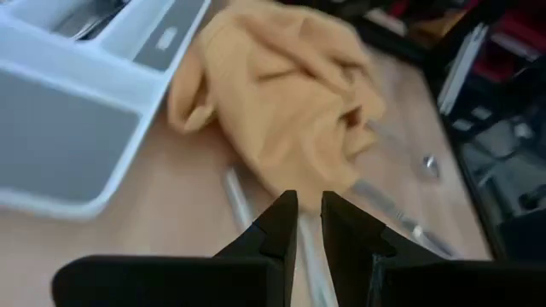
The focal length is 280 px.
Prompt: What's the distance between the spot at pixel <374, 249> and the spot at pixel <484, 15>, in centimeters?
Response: 56 centimeters.

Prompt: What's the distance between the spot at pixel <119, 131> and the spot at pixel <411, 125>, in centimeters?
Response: 38 centimeters.

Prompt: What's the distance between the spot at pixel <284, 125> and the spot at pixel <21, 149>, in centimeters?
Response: 19 centimeters.

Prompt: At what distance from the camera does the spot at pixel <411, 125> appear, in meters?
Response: 0.42 meters.

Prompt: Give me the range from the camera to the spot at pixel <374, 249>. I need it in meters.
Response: 0.06 meters.

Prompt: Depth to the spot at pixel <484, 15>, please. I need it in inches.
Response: 18 inches.

